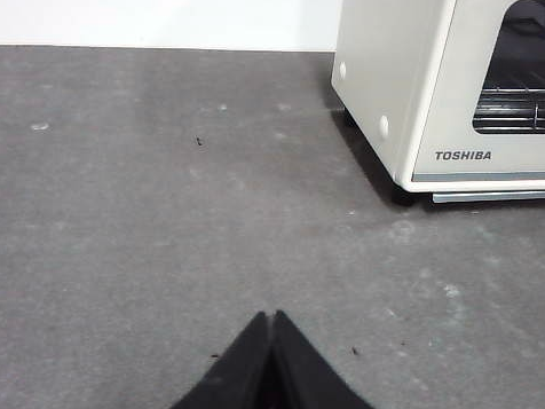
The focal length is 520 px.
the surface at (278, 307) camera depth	30.2 cm
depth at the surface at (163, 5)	67.1 cm
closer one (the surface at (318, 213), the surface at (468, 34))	The surface at (468, 34)
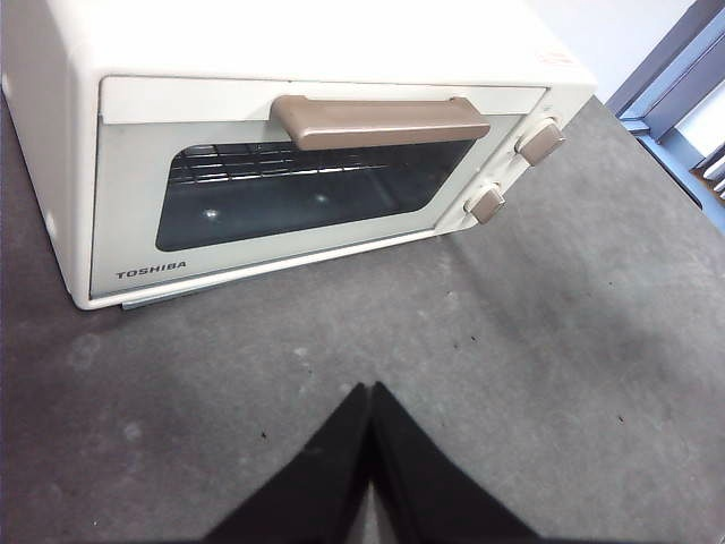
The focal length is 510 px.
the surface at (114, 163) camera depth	23.1 cm
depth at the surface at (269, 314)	40.1 cm
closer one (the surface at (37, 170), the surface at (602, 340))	The surface at (37, 170)
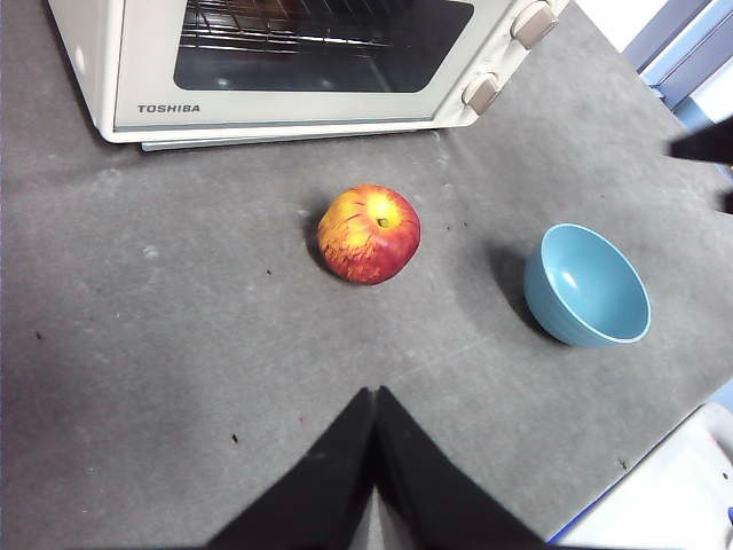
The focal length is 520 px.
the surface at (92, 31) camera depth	30.6 cm
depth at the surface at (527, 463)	39.8 cm
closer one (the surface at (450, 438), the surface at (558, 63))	The surface at (450, 438)
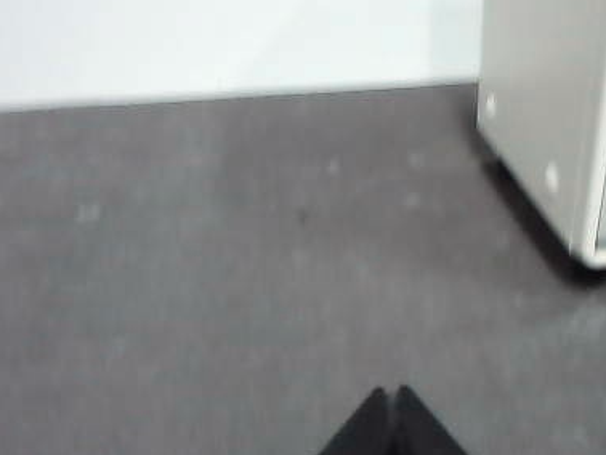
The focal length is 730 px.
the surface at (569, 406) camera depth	31.1 cm
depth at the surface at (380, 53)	73.0 cm
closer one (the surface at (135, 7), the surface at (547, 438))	The surface at (547, 438)
